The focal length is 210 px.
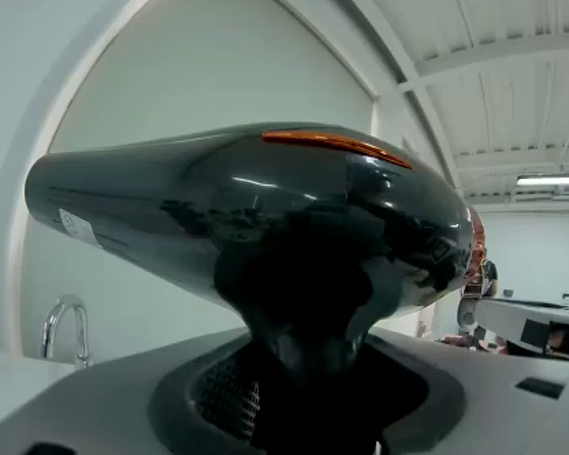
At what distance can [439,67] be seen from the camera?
103.4 centimetres

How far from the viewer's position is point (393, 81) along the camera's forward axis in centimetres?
124.2

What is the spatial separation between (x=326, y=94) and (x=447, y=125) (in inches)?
69.01

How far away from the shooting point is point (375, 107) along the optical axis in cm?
138.2

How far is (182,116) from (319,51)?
91.8cm

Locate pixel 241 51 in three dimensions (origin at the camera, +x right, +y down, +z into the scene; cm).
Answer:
(-18.1, -68.6, 65.8)

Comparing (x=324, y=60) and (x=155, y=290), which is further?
(x=324, y=60)

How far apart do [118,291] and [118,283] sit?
0.023m

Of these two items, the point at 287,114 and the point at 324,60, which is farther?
the point at 324,60

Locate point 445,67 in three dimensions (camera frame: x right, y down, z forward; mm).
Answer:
(1133, -1171, 1005)

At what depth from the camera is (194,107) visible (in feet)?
1.907

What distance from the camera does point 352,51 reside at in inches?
39.94

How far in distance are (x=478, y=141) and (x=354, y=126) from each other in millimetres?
1976

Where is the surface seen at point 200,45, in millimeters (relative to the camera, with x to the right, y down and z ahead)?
(-304, -625, 557)

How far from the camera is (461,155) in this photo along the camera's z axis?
213.0cm

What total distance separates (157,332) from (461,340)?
2.021 metres

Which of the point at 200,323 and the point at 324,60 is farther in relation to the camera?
the point at 324,60

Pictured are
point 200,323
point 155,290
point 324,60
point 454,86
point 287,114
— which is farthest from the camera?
point 454,86

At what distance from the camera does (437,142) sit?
1885 millimetres

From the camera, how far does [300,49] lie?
85.3cm

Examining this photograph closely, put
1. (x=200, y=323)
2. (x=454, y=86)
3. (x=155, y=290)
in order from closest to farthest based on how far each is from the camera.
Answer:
(x=155, y=290) < (x=200, y=323) < (x=454, y=86)

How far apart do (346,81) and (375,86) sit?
0.324 metres

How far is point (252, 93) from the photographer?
710mm
